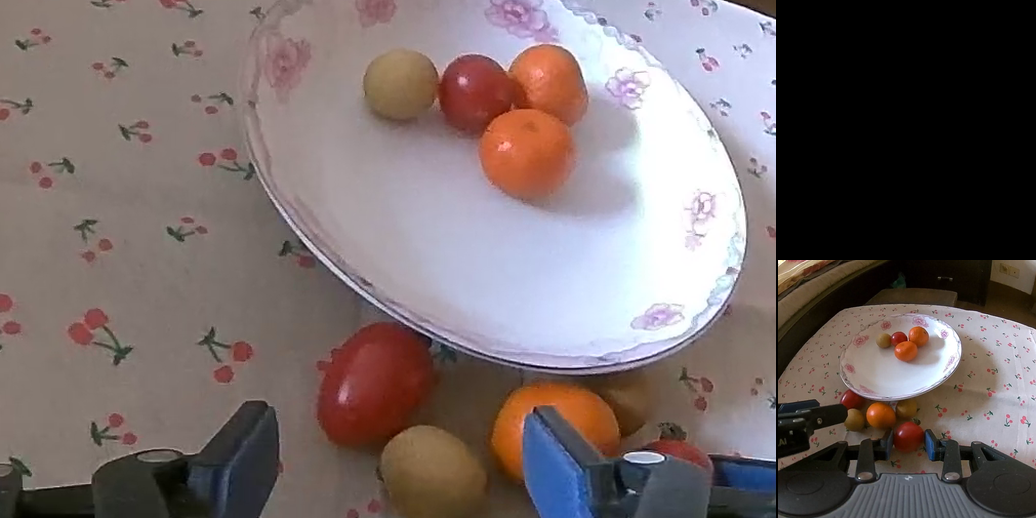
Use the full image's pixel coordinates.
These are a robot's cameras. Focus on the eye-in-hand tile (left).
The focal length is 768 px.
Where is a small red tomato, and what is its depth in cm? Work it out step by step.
Location: (473, 91)
Endpoints: (443, 114), (503, 69)
Span in pixels = √((503 - 443)² + (114 - 69)²) = 75 px
Physical span ≈ 2.8 cm
Distance = focal length × physical span / span in pixels = 768 × 2.8 / 75 = 28.7 cm
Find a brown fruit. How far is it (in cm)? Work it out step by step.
Location: (399, 83)
Endpoints: (363, 85), (437, 85)
Span in pixels = 437 - 363 = 74 px
Physical span ≈ 2.7 cm
Distance = focal length × physical span / span in pixels = 768 × 2.7 / 74 = 28.0 cm
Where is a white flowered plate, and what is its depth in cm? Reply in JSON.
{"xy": [511, 270], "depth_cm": 25.5}
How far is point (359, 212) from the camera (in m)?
0.248
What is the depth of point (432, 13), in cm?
30.5
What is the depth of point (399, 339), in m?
0.204
